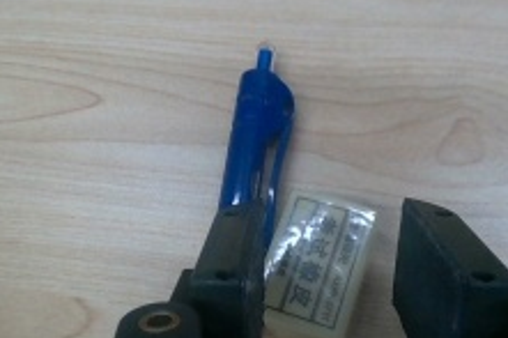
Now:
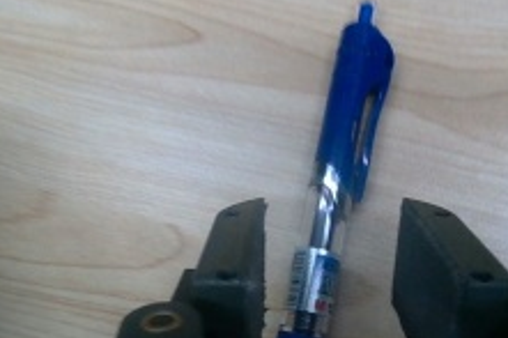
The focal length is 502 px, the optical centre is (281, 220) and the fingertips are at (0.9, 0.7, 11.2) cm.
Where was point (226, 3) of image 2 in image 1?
[125, 63]
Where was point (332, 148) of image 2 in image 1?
[235, 199]
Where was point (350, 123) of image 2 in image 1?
[253, 172]
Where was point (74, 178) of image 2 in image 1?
out of view
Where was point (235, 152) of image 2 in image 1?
[140, 215]
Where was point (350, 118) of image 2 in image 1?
[252, 167]
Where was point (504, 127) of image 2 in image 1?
[411, 159]
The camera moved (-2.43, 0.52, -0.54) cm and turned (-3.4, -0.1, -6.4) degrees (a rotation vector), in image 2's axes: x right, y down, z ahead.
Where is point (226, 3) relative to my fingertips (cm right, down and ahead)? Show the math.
In image 1: (125, 63)
Lens distortion: small
Corrected for the turn = (125, 63) rotated by (3.4, 0.1, 6.4) degrees = (143, 13)
Parallax in x = 143 − 226 = -83 px
Pixels from centre = 143 − 281 = -138 px
Depth = (focal length × move right − pixels from centre × move ahead) / parallax = (502 × (-2.43) − (-138) × (-0.54)) / (-83) = (-1219.86 − 74.52) / (-83) = -1294.38 / (-83) = 15.6 cm
Right of the camera = (x − centre x) × depth / focal length = (226 − 281) × 15.6 / 502 = -1.7 cm
Down from the camera = (y − centre y) × depth / focal length = (3 − 220) × 15.6 / 502 = -6.7 cm
Offset = (right, down, depth) − fingertips = (-1.7, -6.7, 15.6) − (0.9, 0.7, 11.2) = (-2.6, -7.4, 4.4) cm
Between the fingers? no
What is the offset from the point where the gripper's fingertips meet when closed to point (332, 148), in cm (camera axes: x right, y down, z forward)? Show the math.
In image 1: (235, 199)
Lens distortion: small
Corrected for the turn = (235, 199) rotated by (3.4, 0.1, 6.4) degrees = (240, 164)
Parallax in x = 240 − 332 = -92 px
Pixels from centre = 240 − 281 = -41 px
Depth = (focal length × move right − pixels from centre × move ahead) / parallax = (502 × (-2.43) − (-41) × (-0.54)) / (-92) = (-1219.86 − 22.14) / (-92) = -1242 / (-92) = 13.5 cm
Right of the camera = (x − centre x) × depth / focal length = (332 − 281) × 13.5 / 502 = 1.4 cm
Down from the camera = (y − centre y) × depth / focal length = (148 − 220) × 13.5 / 502 = -1.9 cm
Offset = (right, down, depth) − fingertips = (1.4, -1.9, 13.5) − (0.9, 0.7, 11.2) = (0.5, -2.6, 2.3) cm
Between the fingers? no
